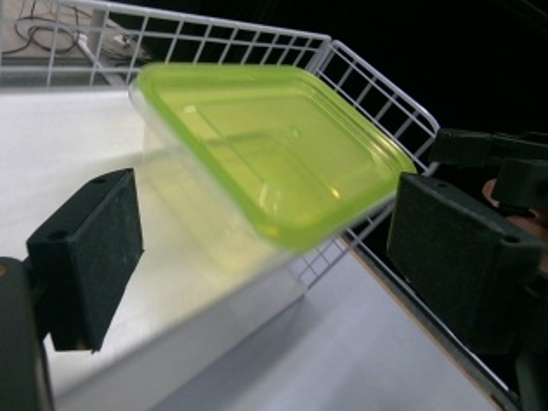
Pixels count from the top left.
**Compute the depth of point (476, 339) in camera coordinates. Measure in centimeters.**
8.2

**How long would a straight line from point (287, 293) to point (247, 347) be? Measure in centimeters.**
8.2

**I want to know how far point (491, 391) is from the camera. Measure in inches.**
20.6

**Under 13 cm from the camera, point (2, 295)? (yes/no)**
Yes.

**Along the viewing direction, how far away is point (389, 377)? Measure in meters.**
0.456

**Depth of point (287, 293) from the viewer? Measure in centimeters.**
44.1

